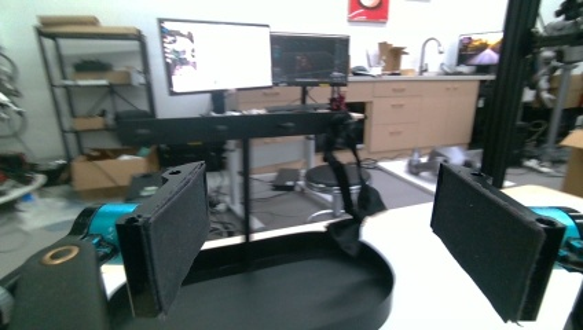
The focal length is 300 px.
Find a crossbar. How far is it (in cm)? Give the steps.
Location: (235, 124)
Edges: (116, 132), (327, 124)
Apparent size = sqrt((327 - 116)**2 + (132 - 124)**2) = 211 px
Actual size ~ 21.2 cm
Depth = focal length * actual size / apparent size = 300 * 21.2 / 211 = 30.1 cm
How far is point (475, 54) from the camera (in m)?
3.447
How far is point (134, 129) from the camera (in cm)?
27.5
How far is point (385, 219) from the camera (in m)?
0.504
